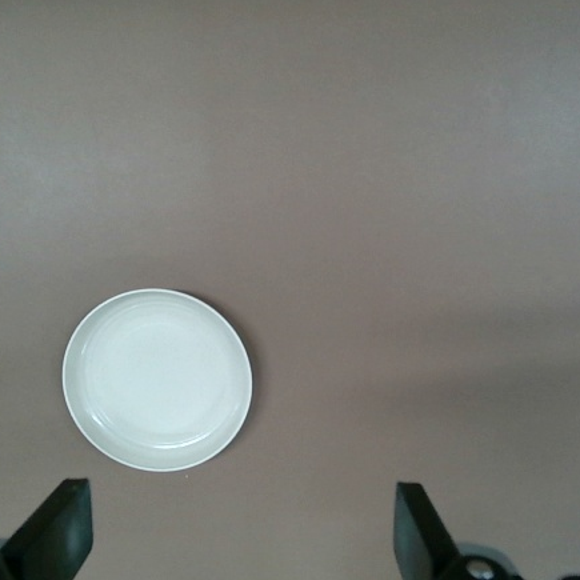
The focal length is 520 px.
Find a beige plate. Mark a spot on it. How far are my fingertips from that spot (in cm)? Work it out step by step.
Where the fingertips would meet: pixel (248, 493), depth ≈ 16.4 cm
Beige plate: pixel (158, 379), depth ≈ 55.7 cm
Ahead = object depth - fingertip depth = 55.7 - 16.4 = 39.3 cm
Right of the fingertips ≈ -12.3 cm
Down from the fingertips ≈ 1.9 cm
Distance = sqrt(ahead^2 + right^2 + down^2) = sqrt(39.3^2 + (-12.3)^2 + 1.9^2) = 41.2 cm
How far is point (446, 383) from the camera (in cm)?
55.6
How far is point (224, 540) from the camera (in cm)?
59.1
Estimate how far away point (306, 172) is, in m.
0.522
